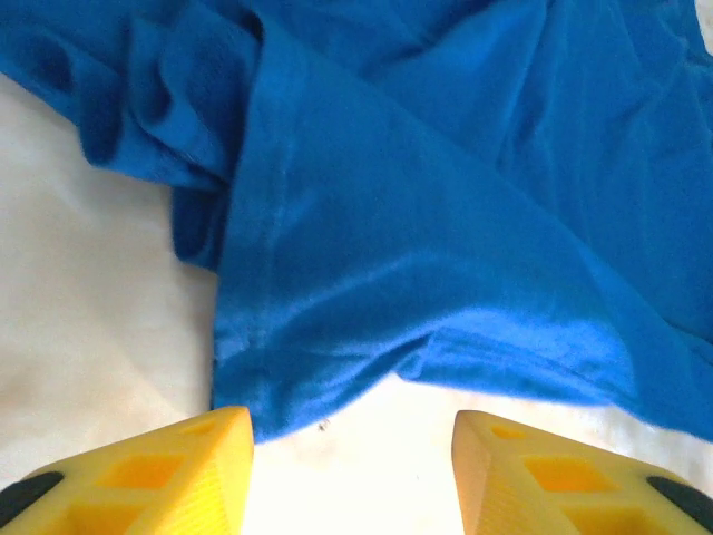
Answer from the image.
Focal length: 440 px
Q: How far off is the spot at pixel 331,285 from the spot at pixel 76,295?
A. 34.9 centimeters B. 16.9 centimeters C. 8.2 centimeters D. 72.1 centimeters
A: C. 8.2 centimeters
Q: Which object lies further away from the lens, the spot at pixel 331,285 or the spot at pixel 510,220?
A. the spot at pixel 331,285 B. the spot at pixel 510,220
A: B. the spot at pixel 510,220
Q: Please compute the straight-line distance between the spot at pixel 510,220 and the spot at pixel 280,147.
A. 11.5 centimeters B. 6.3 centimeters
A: A. 11.5 centimeters
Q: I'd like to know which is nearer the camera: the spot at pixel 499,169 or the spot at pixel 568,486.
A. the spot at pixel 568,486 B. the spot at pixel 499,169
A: A. the spot at pixel 568,486
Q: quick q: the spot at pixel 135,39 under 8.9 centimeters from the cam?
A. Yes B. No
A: B. No
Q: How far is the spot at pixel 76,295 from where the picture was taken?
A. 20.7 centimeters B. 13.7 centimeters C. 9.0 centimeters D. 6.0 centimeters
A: B. 13.7 centimeters
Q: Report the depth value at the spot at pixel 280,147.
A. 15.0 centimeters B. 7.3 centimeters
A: A. 15.0 centimeters
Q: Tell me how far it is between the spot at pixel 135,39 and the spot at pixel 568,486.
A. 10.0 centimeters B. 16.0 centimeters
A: B. 16.0 centimeters
